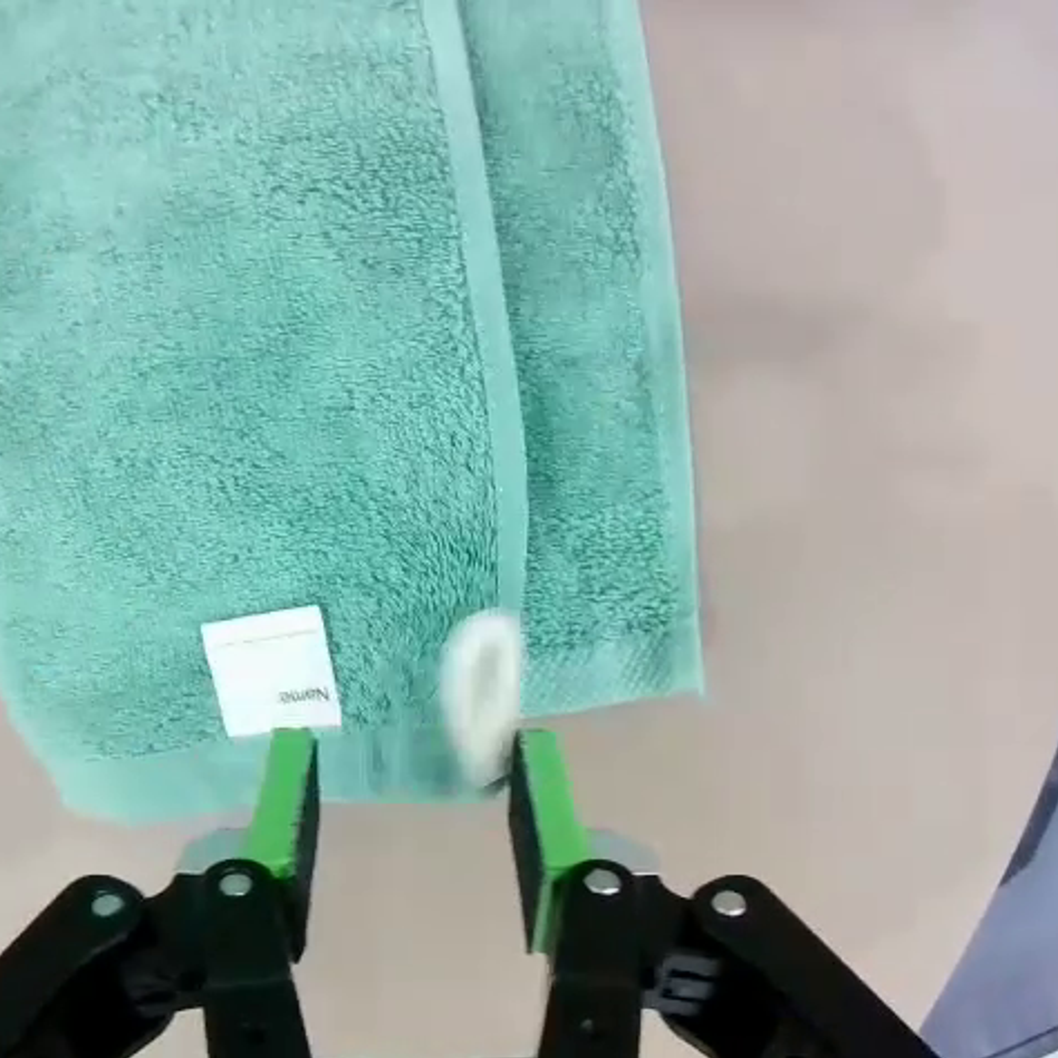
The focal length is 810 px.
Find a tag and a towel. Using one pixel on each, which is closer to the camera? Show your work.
Tag: pixel (273, 668), depth ≈ 21.4 cm
Towel: pixel (215, 360), depth ≈ 18.3 cm
Depths: 18.3 < 21.4
Closer to the camera: towel
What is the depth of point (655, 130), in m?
0.162
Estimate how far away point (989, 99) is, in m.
0.152
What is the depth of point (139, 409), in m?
0.187
